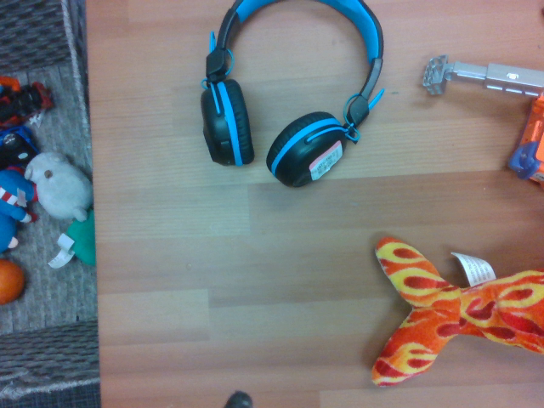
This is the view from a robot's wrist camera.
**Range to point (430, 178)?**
~16.6 in

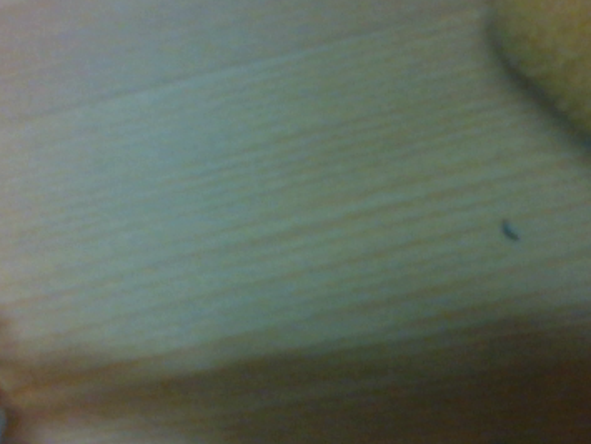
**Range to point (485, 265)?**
~5.3 in

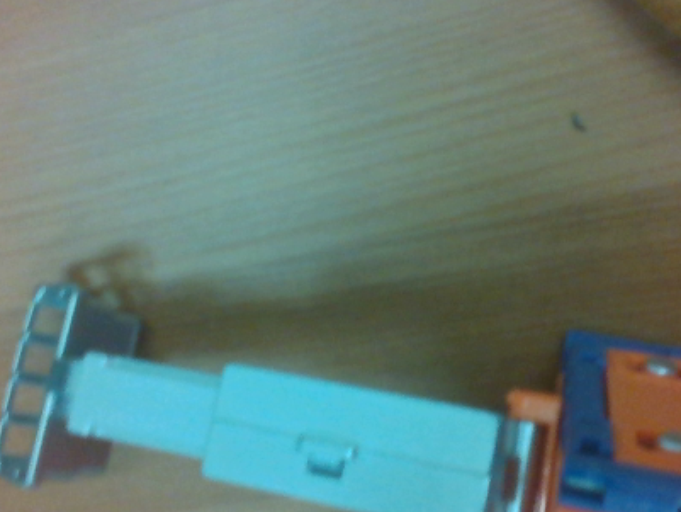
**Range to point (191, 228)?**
~6.9 in

